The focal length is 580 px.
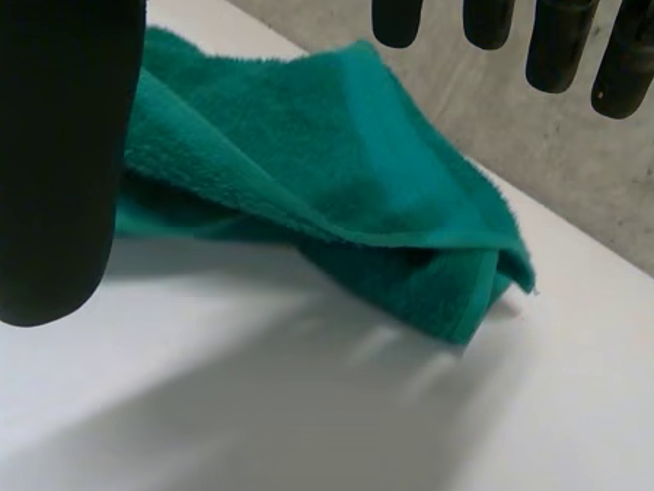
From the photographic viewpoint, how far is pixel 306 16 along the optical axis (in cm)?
64.0

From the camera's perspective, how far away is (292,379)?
10.11 inches

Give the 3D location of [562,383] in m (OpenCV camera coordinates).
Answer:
(0.131, 0.077, 0.308)

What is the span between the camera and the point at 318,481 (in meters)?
0.219

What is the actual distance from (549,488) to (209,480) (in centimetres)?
14.6

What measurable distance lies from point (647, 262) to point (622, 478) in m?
0.281

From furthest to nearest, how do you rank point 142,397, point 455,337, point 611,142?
point 611,142
point 455,337
point 142,397

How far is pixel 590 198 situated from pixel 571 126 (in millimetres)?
68

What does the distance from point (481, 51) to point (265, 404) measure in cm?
42.2

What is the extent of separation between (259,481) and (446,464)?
82mm

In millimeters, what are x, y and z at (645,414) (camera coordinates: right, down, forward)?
(181, 96, 310)

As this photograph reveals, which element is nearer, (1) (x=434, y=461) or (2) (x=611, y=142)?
(1) (x=434, y=461)

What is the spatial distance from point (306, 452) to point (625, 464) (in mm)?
163

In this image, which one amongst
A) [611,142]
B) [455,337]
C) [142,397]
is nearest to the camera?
[142,397]

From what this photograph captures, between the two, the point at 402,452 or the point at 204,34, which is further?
the point at 204,34

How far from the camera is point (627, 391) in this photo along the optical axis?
32.3cm

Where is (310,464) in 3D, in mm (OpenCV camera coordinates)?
(-6, 85, 225)

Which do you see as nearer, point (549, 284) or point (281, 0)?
point (549, 284)

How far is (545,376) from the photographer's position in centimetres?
30.9

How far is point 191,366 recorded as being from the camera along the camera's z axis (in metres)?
0.245

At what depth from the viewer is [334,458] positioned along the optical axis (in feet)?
0.754

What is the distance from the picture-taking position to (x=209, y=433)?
0.731 ft

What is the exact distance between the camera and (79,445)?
203 millimetres
